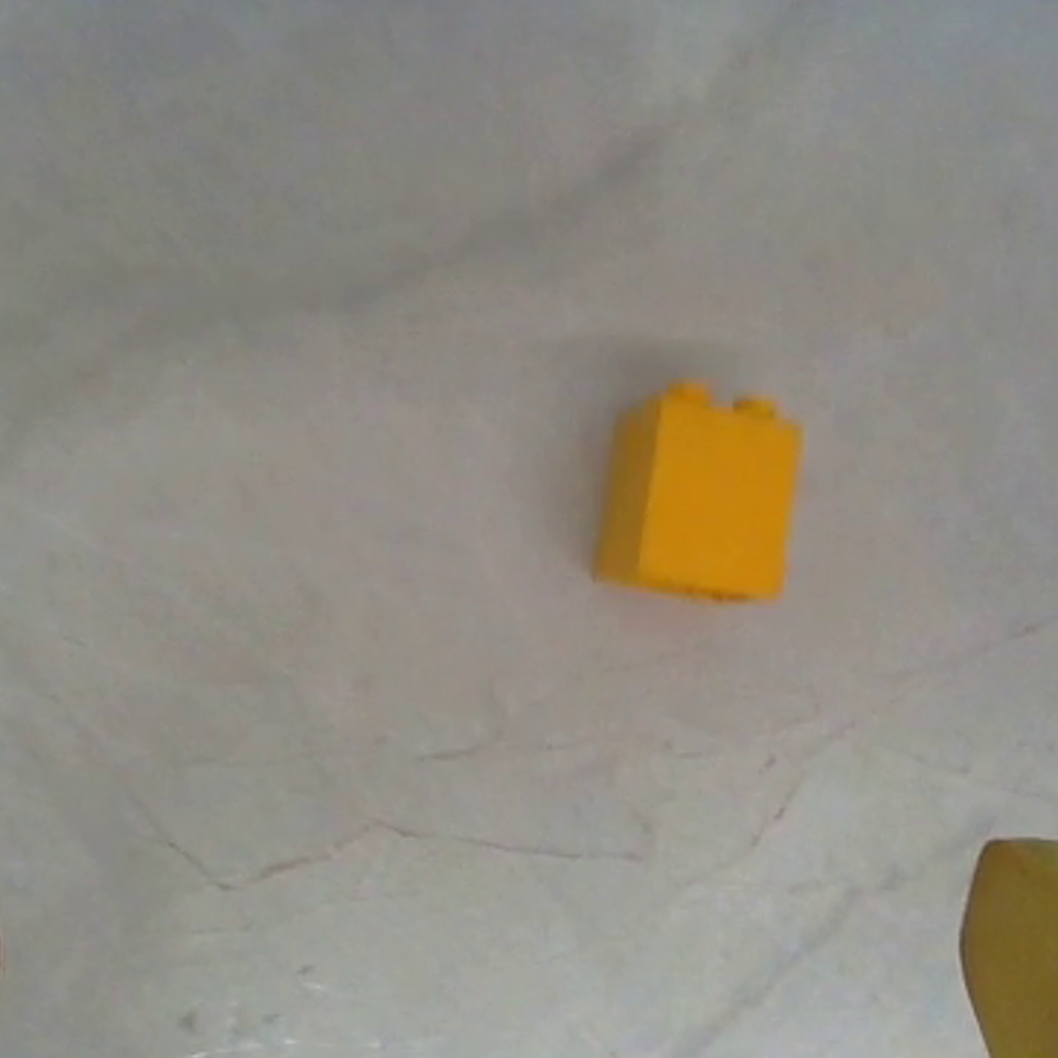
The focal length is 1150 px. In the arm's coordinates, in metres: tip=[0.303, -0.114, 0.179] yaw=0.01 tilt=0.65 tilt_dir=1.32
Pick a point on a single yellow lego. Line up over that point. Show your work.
Single yellow lego: pixel (701, 492)
Spot straight below the gripper: (327, 764)
Error right in the picture ≈ 0.074 m
Error up in the picture ≈ 0.055 m
Picture right, in the arm's axes = (cos(yaw), sin(yaw)) = (cos(0.01), sin(0.01)) = (1.000, 0.010)
Picture up, in the arm's axes = (-sin(yaw), cos(yaw)) = (-0.010, 1.000)
Move = error right × picture right + error up × picture up = 0.074 × (1.000, 0.010) + 0.055 × (-0.010, 1.000) = (0.073, 0.056) m
Target = tip + move = (0.303, -0.114) + (0.073, 0.056) = (0.376, -0.058) m
Distance to move = √(0.073² + 0.056²) = 0.092 m
Lined up before moving (within 0.02 m)? 0.092 ≥ 0.02, so no
